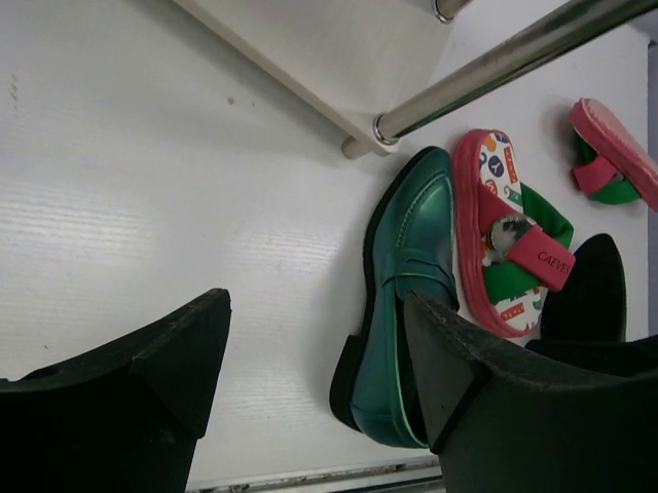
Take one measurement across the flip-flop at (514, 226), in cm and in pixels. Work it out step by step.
Physical span ≈ 23.1 cm
Edges: (511, 144), (518, 336)
Span in the image = sqrt((518 - 511)^2 + (336 - 144)^2) = 192 px
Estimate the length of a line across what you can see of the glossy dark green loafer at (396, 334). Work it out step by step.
Physical span ≈ 28.8 cm
Edges: (373, 438), (438, 147)
Span in the image = sqrt((438 - 373)^2 + (438 - 147)^2) = 298 px
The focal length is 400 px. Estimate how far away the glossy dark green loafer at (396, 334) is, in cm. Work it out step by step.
Distance = focal length * physical span / span in the image = 400 * 28.8 / 298 = 38.7 cm
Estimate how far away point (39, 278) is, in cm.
29.2
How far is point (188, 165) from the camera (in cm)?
34.6
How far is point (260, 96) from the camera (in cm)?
38.1
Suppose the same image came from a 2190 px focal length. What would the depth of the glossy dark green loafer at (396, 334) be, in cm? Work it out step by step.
Distance = focal length * physical span / span in the image = 2190 * 28.8 / 298 = 211.7 cm
